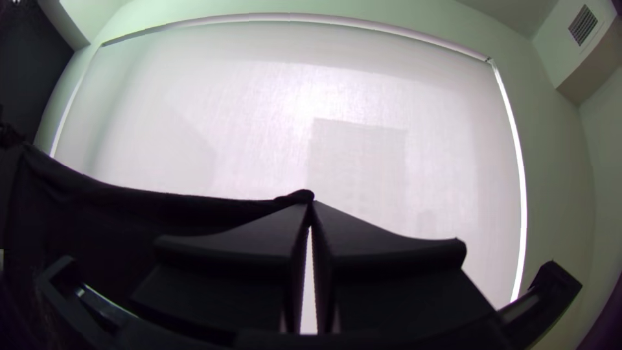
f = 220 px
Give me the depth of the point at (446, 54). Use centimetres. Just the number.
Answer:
59.2
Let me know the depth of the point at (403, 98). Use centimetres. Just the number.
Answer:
53.3
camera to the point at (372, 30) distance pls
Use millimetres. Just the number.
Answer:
611
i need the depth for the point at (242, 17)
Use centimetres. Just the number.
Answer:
62.9
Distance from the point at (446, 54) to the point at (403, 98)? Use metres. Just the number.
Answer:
0.283
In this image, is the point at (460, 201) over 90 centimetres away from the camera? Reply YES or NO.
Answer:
NO
